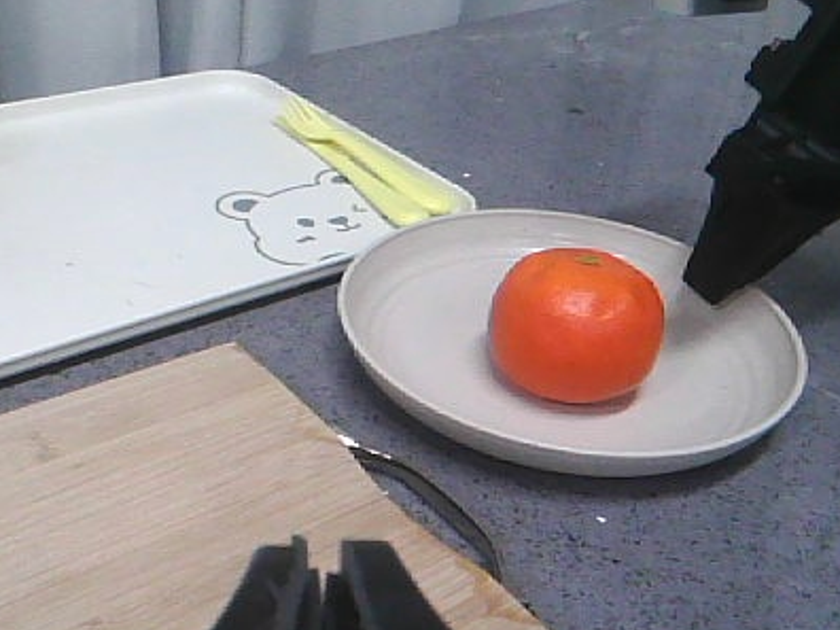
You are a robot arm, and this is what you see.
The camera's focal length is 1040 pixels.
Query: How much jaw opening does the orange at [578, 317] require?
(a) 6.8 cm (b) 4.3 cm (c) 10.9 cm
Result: a
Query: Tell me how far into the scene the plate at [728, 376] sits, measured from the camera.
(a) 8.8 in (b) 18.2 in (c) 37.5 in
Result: b
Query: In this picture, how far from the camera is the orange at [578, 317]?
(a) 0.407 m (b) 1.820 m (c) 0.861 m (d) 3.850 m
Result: a
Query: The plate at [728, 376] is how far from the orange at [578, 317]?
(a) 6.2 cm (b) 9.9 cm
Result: b
